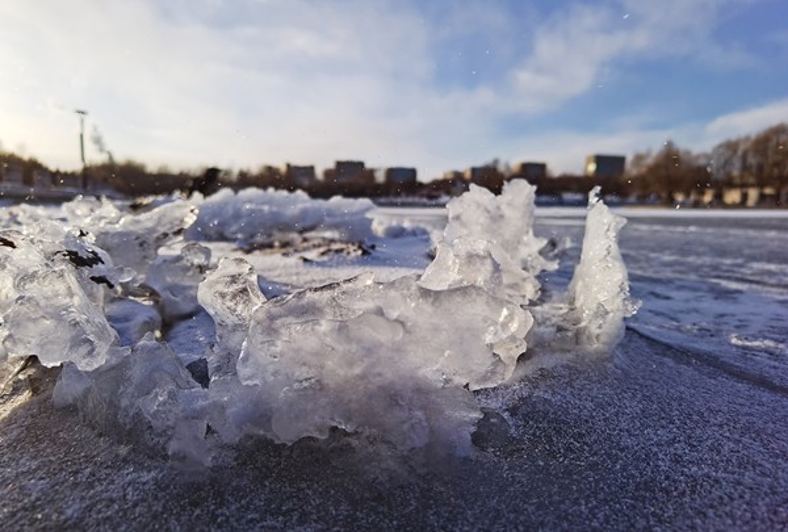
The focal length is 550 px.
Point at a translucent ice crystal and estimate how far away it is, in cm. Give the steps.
Pixel: (600, 280)
Edges: (598, 187), (600, 350)
Apparent size = √((600 − 598)² + (350 − 187)²) = 163 px
Real size ≈ 10.0 cm
Distance = focal length × real size ÷ apparent size = 550 × 10.0 ÷ 163 = 33.7 cm
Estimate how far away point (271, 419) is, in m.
0.20
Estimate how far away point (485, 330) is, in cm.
20.3
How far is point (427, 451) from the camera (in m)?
0.19
